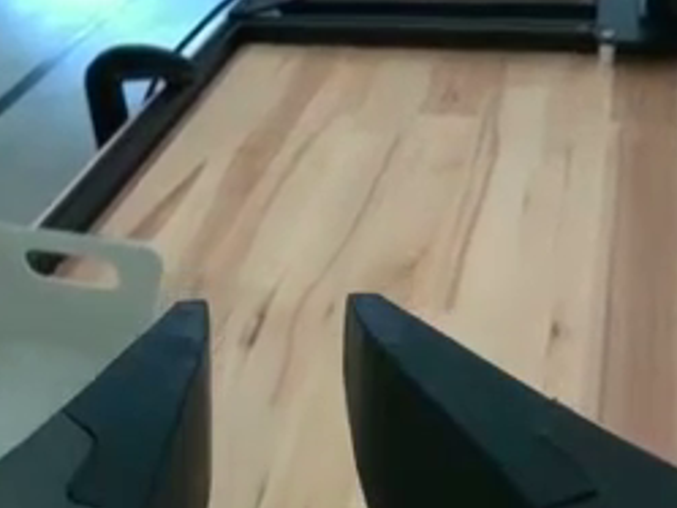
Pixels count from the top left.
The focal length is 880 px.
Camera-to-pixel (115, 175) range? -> 24.4in
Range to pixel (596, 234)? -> 21.6in
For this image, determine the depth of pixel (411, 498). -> 3.4in
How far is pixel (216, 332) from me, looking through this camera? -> 19.6in
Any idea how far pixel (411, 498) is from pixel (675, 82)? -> 25.8in
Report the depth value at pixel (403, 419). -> 3.4in
